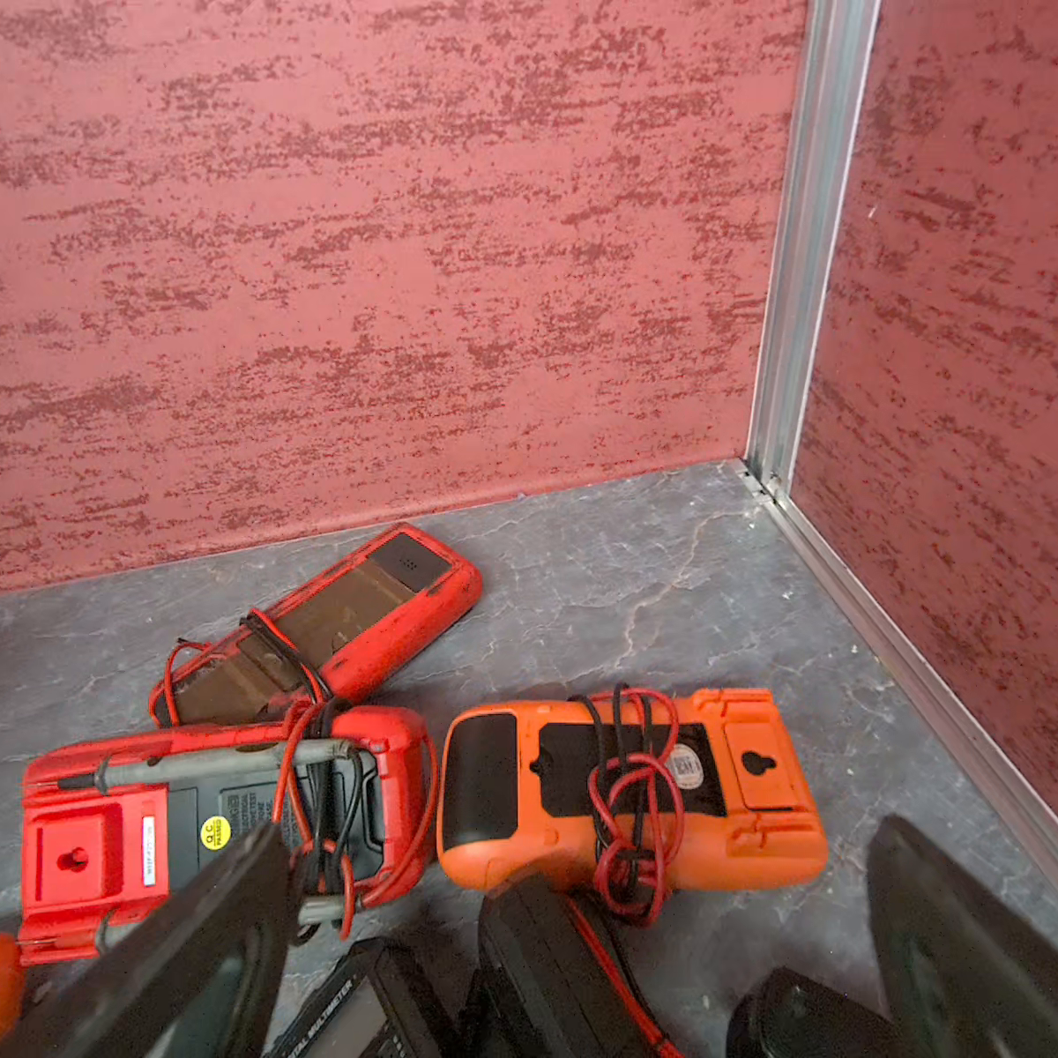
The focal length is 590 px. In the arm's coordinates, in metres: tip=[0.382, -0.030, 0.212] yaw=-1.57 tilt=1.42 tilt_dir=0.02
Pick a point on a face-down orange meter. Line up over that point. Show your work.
Face-down orange meter: at (523, 751)
Where the gripper would land: below the image
Offset right in the image ≈ -0.035 m
Offset up in the image ≈ 0.114 m
Image right, in the arm's axes = (cos(yaw), sin(yaw)) = (cos(-1.57), sin(-1.57)) = (0.001, -1.000)
Image up, in the arm's axes = (-sin(yaw), cos(yaw)) = (1.000, 0.001)
Move = offset right × image right + offset up × image up = -0.035 × (0.001, -1.000) + 0.114 × (1.000, 0.001) = (0.114, 0.035) m
Goal = tip + move = (0.382, -0.030) + (0.114, 0.035) = (0.496, 0.005) m
Distance to move = √(0.114² + 0.035²) = 0.119 m
Lined up before moving (within 0.02 m)? 0.119 ≥ 0.02, so no
